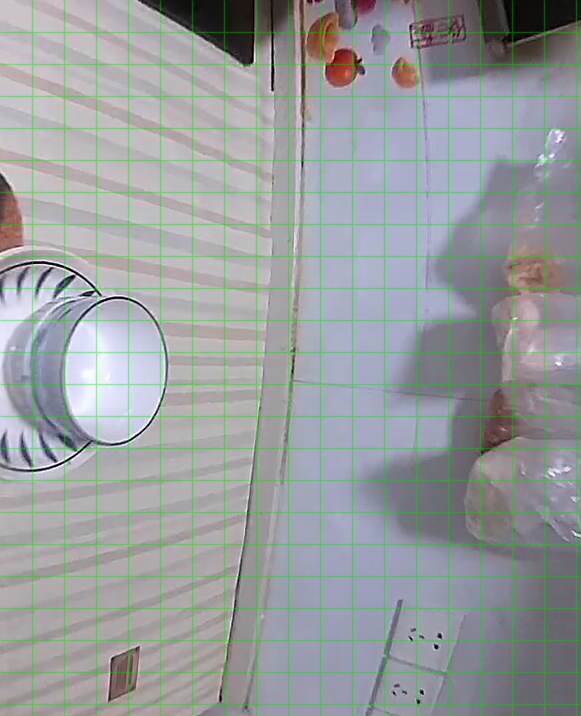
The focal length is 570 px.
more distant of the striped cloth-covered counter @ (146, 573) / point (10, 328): The striped cloth-covered counter @ (146, 573).
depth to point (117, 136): 0.555 m.
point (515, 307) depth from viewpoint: 0.559 m.
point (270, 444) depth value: 0.824 m.
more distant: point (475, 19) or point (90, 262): Point (475, 19).
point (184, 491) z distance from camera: 0.713 m.
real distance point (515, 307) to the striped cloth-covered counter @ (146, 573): 0.530 m.
